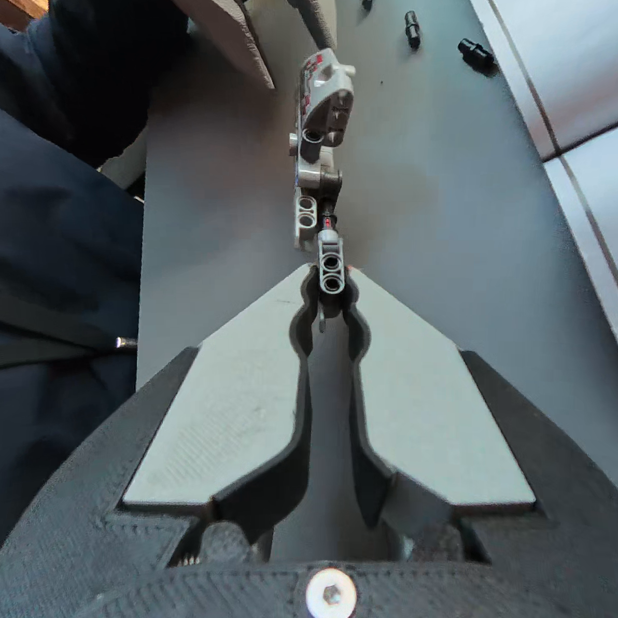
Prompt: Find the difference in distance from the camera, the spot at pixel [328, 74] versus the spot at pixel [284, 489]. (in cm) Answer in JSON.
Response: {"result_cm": 6.9}

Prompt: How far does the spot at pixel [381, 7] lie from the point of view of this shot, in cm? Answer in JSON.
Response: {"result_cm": 19.4}

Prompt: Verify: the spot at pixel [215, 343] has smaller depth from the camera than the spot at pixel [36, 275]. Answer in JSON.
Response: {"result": true}

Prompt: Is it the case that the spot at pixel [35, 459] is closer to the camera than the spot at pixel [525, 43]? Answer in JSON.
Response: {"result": false}

